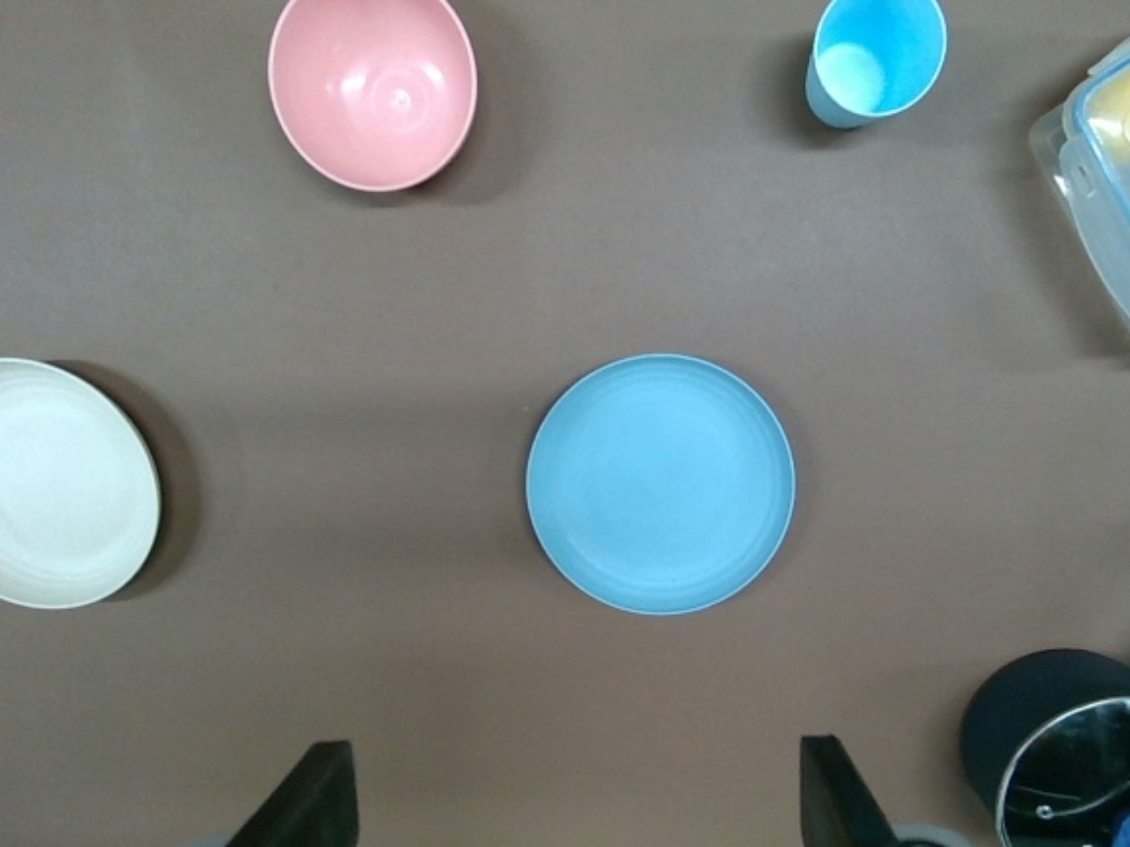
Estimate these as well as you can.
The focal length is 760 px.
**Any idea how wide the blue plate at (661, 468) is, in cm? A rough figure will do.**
20 cm.

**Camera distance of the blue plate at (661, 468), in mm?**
576 mm.

